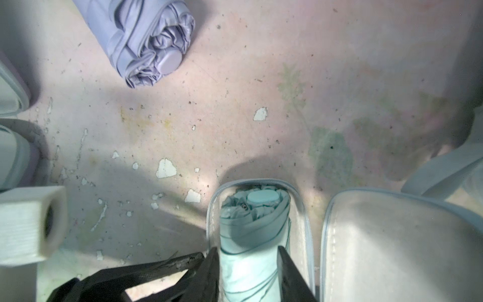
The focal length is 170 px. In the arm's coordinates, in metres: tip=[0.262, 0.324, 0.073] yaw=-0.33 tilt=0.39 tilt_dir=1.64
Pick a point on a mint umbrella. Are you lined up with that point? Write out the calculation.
Mint umbrella: at (251, 222)
Where the gripper would land: (248, 236)
Offset right in the picture ≈ 0.002 m
Offset up in the picture ≈ 0.007 m
Picture right, in the arm's axes = (cos(yaw), sin(yaw)) = (cos(-0.33), sin(-0.33)) = (0.946, -0.324)
Picture up, in the arm's axes = (-sin(yaw), cos(yaw)) = (0.324, 0.946)
Move = offset right × picture right + offset up × picture up = 0.002 × (0.946, -0.324) + 0.007 × (0.324, 0.946) = (0.004, 0.006) m
Goal = tip + move = (0.262, 0.324) + (0.004, 0.006) = (0.266, 0.330) m
Length of the move = √(0.004² + 0.006²) = 0.007 m
Lined up (within 0.02 m)? 0.007 < 0.02, so yes
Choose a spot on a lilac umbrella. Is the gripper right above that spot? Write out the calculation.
Lilac umbrella: at (141, 38)
Where the gripper would land: (248, 236)
Offset right in the picture ≈ -0.072 m
Offset up in the picture ≈ 0.120 m
Picture right, in the arm's axes = (cos(yaw), sin(yaw)) = (cos(-0.33), sin(-0.33)) = (0.946, -0.324)
Picture up, in the arm's axes = (-sin(yaw), cos(yaw)) = (0.324, 0.946)
Move = offset right × picture right + offset up × picture up = -0.072 × (0.946, -0.324) + 0.120 × (0.324, 0.946) = (-0.029, 0.137) m
Goal = tip + move = (0.262, 0.324) + (-0.029, 0.137) = (0.233, 0.461) m
Length of the move = √((-0.029)² + 0.137²) = 0.140 m
Lined up (within 0.02 m)? 0.140 ≥ 0.02, so no
